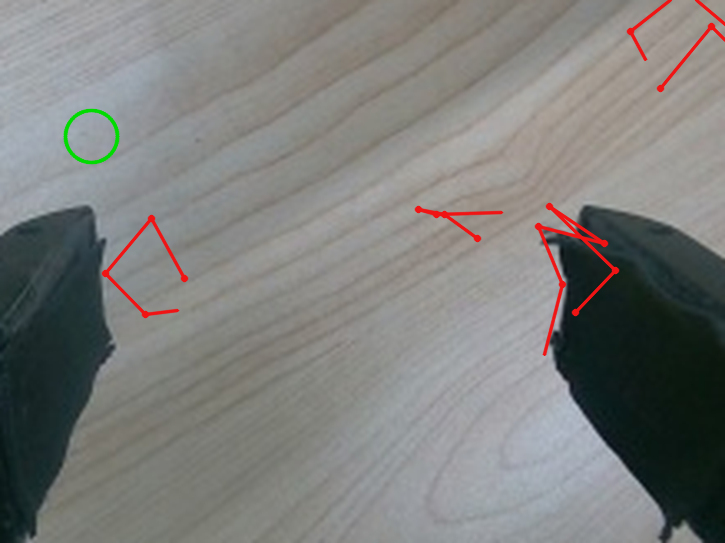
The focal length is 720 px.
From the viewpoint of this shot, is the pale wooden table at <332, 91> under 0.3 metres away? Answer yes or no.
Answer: yes
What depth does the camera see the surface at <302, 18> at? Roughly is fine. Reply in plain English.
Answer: Looks like 0.19 metres.
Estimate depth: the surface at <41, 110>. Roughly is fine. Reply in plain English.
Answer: The depth is 0.17 metres.
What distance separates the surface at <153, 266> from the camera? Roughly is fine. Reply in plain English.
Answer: That's 0.17 metres.
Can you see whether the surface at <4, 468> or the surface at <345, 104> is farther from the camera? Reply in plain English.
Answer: Looks like the surface at <345, 104>.
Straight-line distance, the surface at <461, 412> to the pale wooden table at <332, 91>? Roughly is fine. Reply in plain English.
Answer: Close to 0.09 metres.
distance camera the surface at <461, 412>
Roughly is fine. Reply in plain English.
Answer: 0.17 metres or so.
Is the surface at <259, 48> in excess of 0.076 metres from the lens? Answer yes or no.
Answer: yes
